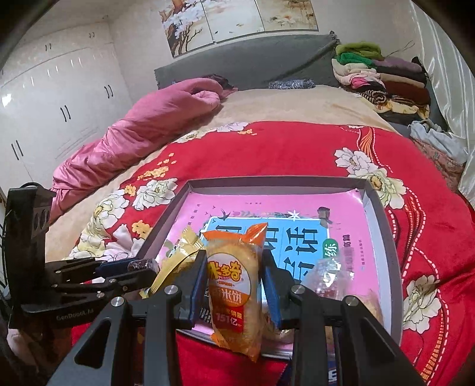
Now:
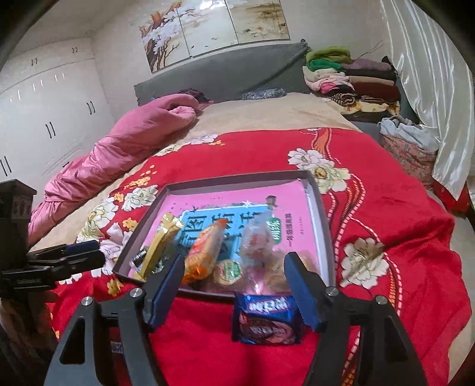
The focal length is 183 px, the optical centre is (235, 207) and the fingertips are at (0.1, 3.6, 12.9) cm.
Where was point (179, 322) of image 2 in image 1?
[203, 369]
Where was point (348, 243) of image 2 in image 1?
[411, 280]
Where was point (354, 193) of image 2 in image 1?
[414, 214]
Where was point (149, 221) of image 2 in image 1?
[165, 227]
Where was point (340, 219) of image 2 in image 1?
[405, 249]
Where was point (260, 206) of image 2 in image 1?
[311, 220]
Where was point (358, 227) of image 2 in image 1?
[423, 262]
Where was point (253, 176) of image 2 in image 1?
[299, 179]
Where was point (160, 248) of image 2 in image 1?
[175, 272]
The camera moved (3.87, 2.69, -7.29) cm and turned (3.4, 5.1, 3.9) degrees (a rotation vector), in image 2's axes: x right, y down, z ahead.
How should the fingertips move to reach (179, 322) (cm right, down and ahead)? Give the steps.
In image 1: (203, 369)
Lens distortion: too large to triangulate
Estimated depth ≈ 18.0 cm
Right of the camera ≈ -6.7 cm
Down from the camera ≈ 13.8 cm
From the fingertips = (right, down, depth) - fingertips = (-6.7, 13.8, 18.0) - (0.1, 3.6, 12.9) = (-6.8, 10.2, 5.1) cm
If I closed now, would that point be between the fingertips? no
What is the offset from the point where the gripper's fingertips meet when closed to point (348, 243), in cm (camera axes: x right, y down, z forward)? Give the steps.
In image 1: (411, 280)
Lens distortion: too large to triangulate
Estimated depth ≈ 19.9 cm
Right of the camera ≈ 14.5 cm
Down from the camera ≈ 4.6 cm
From the fingertips = (right, down, depth) - fingertips = (14.5, 4.6, 19.9) - (0.1, 3.6, 12.9) = (14.4, 1.0, 7.0) cm
If I closed now, would that point be between the fingertips? no
